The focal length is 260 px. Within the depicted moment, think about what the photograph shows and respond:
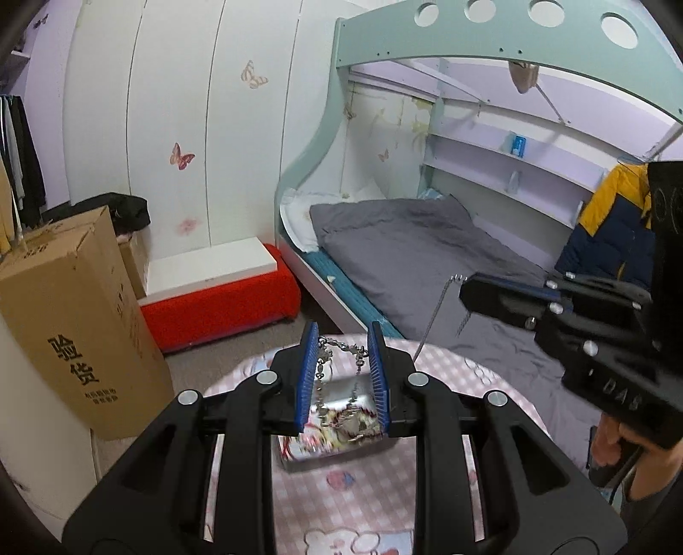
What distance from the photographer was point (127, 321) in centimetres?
60.1

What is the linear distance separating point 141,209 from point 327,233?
0.85m

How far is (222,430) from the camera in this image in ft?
0.20

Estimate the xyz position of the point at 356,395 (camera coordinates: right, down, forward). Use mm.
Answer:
(17, 182, 333)

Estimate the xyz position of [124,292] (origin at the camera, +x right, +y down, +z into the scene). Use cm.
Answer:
(-72.3, 9.8, 64.6)

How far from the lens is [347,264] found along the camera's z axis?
1.09 metres

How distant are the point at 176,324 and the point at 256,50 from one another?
131.4 centimetres

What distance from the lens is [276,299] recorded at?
1240mm

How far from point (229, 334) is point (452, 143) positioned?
6.092 ft

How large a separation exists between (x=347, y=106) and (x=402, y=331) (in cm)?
122.1

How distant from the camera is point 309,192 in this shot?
1.46 meters

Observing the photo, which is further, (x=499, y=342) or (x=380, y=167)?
(x=380, y=167)

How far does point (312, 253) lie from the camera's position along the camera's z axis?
1226 mm

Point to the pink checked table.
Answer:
[376, 504]

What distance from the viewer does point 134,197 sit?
2.622 ft

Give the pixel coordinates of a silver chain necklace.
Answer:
(342, 376)

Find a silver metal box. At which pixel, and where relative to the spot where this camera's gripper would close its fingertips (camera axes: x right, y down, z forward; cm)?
(337, 423), offset (-0.7, 17.1, 16.5)

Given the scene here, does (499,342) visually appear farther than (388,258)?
No

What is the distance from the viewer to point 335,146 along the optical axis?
55.42 inches

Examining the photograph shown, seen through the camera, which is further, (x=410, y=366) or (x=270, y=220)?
(x=270, y=220)

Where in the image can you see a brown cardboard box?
(73, 325)
